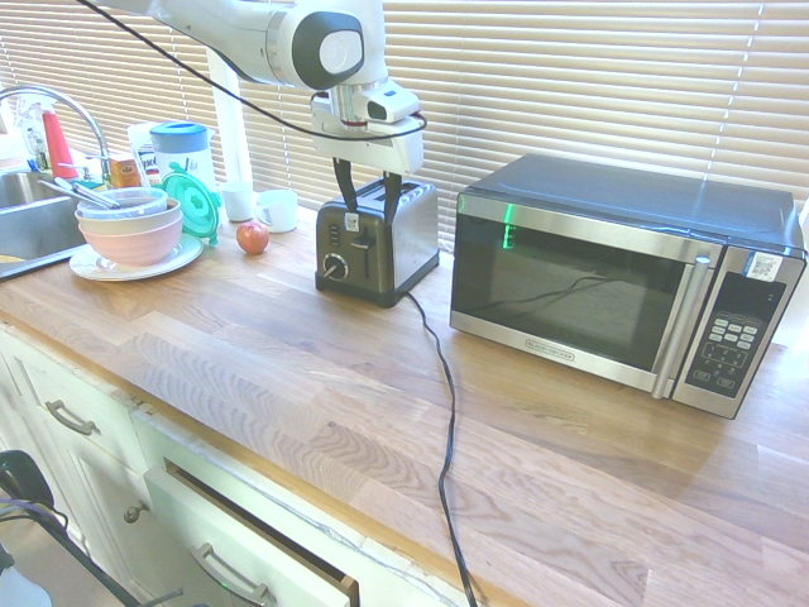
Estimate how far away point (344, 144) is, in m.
0.765
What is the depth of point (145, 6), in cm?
44.3
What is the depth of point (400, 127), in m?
0.676
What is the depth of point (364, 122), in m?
0.711
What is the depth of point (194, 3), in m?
0.560
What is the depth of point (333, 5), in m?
0.586
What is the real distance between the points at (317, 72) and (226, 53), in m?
0.134
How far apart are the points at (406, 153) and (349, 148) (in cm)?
11.2
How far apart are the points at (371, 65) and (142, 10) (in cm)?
29.0
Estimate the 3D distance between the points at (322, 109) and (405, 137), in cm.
15.7
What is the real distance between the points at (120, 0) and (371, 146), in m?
0.363
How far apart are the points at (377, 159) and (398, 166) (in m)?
0.040
